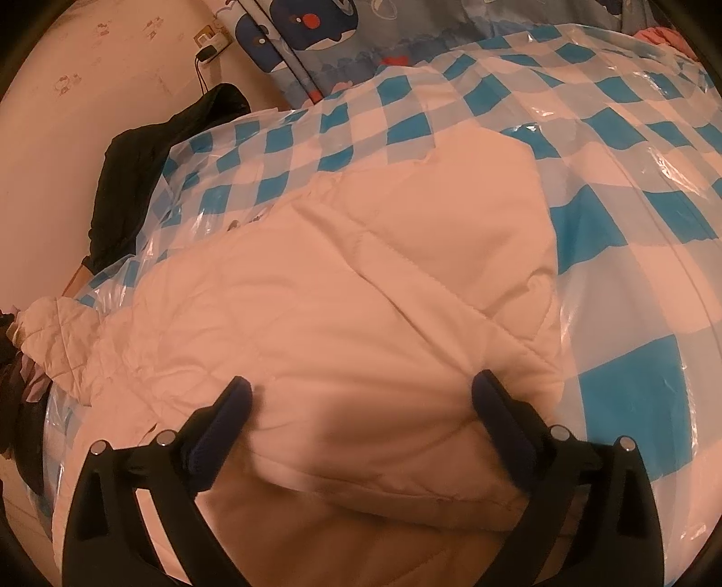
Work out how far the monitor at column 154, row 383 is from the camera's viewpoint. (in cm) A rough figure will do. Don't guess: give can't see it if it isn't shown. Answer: can't see it
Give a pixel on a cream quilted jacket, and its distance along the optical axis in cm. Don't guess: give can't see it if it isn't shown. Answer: column 343, row 289, 14 centimetres
